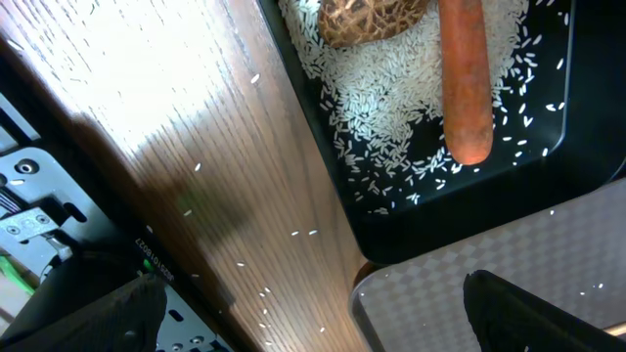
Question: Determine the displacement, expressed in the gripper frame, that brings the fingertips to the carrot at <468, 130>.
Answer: 94 millimetres to the right, 13 millimetres up, 115 millimetres forward

